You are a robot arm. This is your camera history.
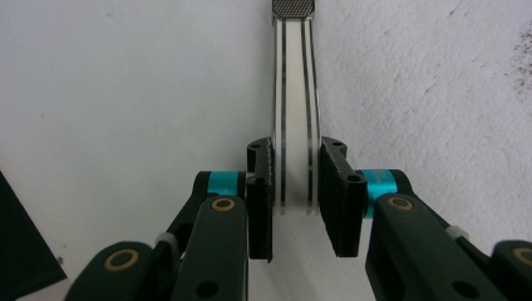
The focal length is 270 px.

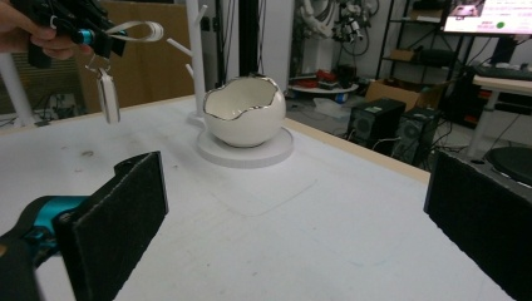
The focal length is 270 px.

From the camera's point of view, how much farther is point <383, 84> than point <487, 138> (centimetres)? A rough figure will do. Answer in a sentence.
The depth gap between point <487, 138> and the farther point <383, 84> is 80 centimeters.
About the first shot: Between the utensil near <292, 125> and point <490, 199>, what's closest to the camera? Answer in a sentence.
The utensil near <292, 125> and point <490, 199> differ in depth, and the closer of them is the utensil near <292, 125>.
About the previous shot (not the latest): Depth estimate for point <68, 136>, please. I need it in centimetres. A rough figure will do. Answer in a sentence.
Along the camera's viewing axis, point <68, 136> is 12 centimeters out.
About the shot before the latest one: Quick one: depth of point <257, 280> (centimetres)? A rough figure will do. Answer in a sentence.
The z-distance from the camera to point <257, 280> is 12 centimeters.
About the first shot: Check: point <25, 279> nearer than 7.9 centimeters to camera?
Nope.
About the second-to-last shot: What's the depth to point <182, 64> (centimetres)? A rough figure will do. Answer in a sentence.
Point <182, 64> is at a depth of 12 centimeters.
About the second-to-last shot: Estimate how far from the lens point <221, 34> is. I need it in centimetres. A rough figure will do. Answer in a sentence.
The photo places point <221, 34> at a depth of 11 centimeters.
